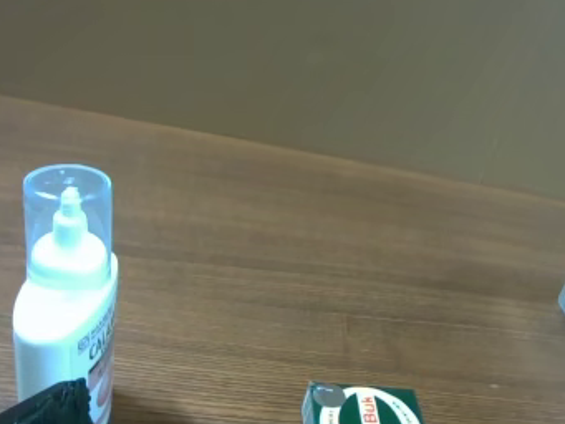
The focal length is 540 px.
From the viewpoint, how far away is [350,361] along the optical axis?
346 mm

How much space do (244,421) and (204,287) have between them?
0.381ft

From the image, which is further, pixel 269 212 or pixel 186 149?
pixel 186 149

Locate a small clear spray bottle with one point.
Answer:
(65, 308)

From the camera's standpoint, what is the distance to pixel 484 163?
62.1 centimetres

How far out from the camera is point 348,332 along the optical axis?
0.372 meters

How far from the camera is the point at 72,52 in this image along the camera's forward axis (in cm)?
57.9

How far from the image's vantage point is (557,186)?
632 millimetres

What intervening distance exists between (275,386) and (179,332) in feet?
0.234

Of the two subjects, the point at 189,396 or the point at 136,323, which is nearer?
the point at 189,396

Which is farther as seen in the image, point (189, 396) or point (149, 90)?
point (149, 90)

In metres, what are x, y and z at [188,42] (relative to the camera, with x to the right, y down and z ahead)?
(-0.094, -0.173, 0.568)

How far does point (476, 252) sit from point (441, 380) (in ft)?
0.611

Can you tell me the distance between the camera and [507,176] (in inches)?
24.68

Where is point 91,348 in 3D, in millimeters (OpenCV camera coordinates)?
(-73, 53, 219)

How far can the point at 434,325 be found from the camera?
0.392 metres

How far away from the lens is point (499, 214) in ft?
1.889

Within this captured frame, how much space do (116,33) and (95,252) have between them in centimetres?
41.3
